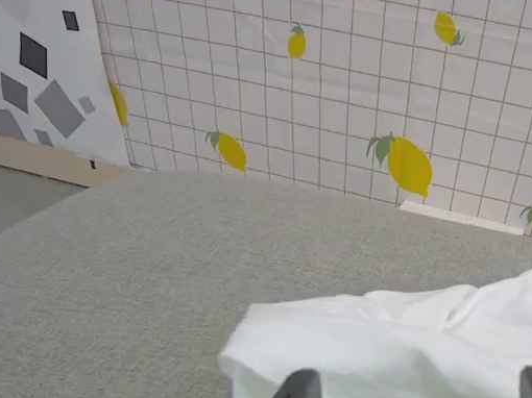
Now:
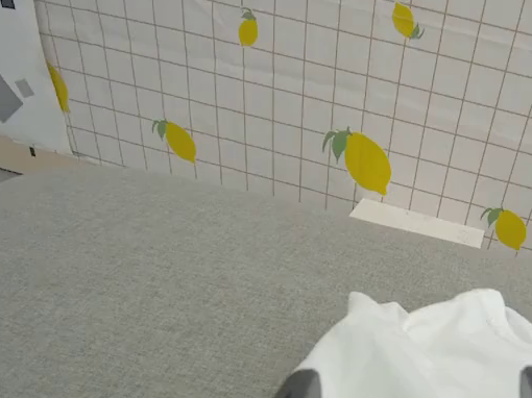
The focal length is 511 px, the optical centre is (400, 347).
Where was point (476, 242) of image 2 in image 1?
[521, 236]
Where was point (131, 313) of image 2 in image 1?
[233, 292]
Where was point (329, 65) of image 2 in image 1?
[373, 73]
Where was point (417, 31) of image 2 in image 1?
[458, 38]
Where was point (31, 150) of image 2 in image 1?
[92, 163]
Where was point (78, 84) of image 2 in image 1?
[137, 100]
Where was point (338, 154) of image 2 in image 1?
[381, 159]
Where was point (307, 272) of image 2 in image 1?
[379, 257]
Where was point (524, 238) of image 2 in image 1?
out of view
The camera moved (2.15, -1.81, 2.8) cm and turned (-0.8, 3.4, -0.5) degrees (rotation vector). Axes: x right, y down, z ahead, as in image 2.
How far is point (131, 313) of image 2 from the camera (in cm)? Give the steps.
In image 1: (233, 292)
Lens distortion: small
Without the rotation = (233, 292) rotated by (0.8, -3.4, 0.5) degrees = (199, 282)
Shift in x = 199 - 131 = 68 px
Pixels from centre = 199 - 400 = -201 px
Depth = (focal length · move right - pixels from centre · move ahead) / shift = (511 · 2.15 - (-201) · 2.8) / 68 = (1098.65 - (-562.8)) / 68 = 1661.45 / 68 = 24.4 cm
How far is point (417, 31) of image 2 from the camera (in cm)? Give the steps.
In image 1: (458, 38)
Lens distortion: small
Without the rotation = (458, 38) rotated by (0.8, -3.4, 0.5) degrees = (431, 30)
Shift in x = 431 - 417 = 14 px
Pixels from centre = 431 - 400 = 31 px
Depth = (focal length · move right - pixels from centre · move ahead) / shift = (511 · 2.15 - 31 · 2.8) / 14 = (1098.65 - 86.8) / 14 = 1011.85 / 14 = 72.3 cm
